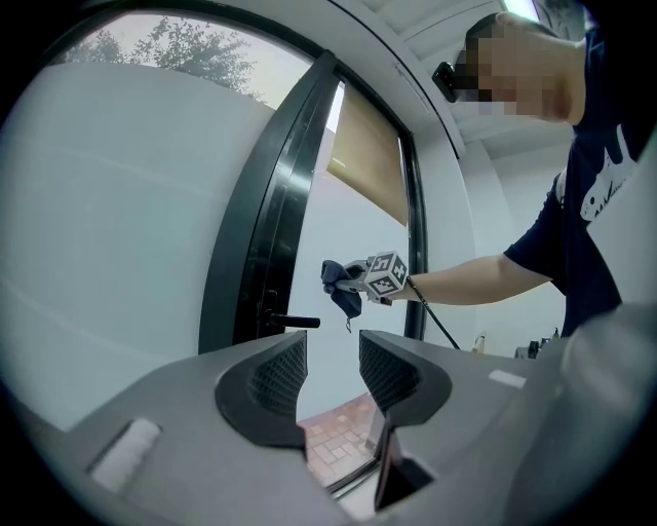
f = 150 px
The spot at pixel column 207, row 136 has a depth from the camera of 259 mm.
The camera sees the spot at pixel column 311, row 349 at a depth of 405 mm.
The distance from the camera to the spot at pixel column 325, row 135 is 495 mm.
